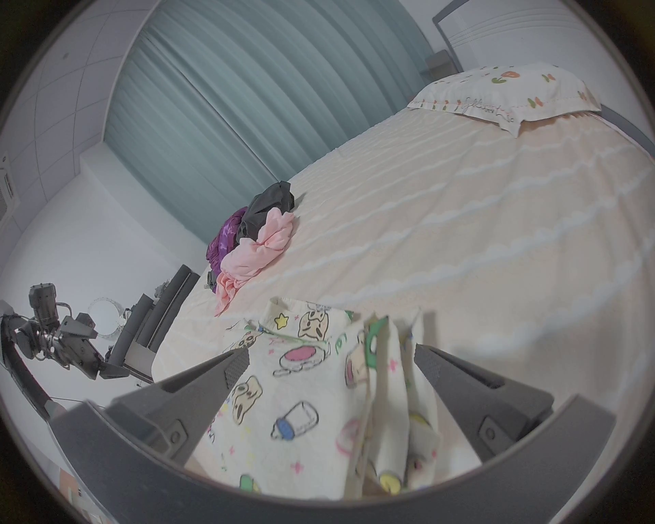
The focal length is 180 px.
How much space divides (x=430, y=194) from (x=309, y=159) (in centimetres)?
141.8

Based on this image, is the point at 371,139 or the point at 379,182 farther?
the point at 371,139

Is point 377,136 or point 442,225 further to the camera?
point 377,136

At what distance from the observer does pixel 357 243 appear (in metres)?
0.261

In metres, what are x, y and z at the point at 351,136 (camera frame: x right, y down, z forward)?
(0.188, -0.987, 1.195)

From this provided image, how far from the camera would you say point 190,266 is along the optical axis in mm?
2094

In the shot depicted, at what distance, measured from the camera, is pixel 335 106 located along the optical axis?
1.044m

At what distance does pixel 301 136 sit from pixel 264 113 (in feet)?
1.198

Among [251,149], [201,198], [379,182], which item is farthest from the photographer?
[201,198]

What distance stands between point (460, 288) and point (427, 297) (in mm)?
31

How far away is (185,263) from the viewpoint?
2043 millimetres

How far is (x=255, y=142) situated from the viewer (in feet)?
4.234

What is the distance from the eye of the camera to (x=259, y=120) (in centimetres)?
115.3

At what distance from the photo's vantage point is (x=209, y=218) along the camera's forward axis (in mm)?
1988

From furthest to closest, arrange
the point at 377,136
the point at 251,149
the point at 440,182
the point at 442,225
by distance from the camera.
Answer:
the point at 251,149 > the point at 377,136 > the point at 440,182 > the point at 442,225

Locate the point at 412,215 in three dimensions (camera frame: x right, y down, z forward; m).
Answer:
(0.119, -0.066, 0.225)

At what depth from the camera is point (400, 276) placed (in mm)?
180

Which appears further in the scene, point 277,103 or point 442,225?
point 277,103

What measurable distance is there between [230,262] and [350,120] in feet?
4.399

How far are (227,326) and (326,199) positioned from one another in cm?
40.1

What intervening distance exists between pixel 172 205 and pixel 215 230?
0.734m

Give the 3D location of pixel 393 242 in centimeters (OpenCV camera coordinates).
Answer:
(8.5, -2.5, 21.7)

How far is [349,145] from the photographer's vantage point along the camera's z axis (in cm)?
85.0
